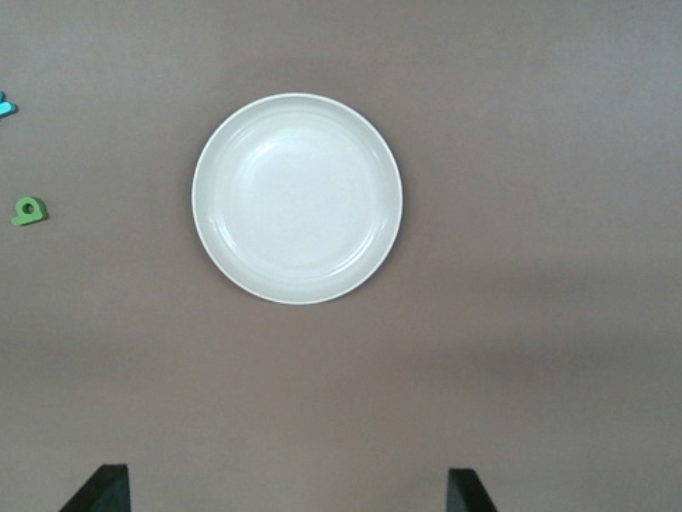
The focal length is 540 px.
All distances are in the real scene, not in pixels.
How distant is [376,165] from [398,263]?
102 mm

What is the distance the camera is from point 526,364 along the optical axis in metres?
0.574

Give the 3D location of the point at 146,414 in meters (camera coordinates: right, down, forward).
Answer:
(-0.213, 0.174, 0.578)

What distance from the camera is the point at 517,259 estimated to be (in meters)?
0.553

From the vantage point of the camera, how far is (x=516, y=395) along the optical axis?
581 mm

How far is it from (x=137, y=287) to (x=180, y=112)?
181mm

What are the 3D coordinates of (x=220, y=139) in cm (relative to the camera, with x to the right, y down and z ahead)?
(-11.2, -10.8, 50.4)

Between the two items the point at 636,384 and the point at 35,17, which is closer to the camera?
the point at 35,17

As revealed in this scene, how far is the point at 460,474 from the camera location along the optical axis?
147mm

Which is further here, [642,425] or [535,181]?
[642,425]

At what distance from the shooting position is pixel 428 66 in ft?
1.692

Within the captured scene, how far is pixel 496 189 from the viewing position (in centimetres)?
53.9

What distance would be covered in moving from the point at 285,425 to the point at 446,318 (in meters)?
0.210

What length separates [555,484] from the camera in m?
0.604

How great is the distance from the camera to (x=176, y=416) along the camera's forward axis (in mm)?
578

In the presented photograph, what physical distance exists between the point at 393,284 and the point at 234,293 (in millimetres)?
163
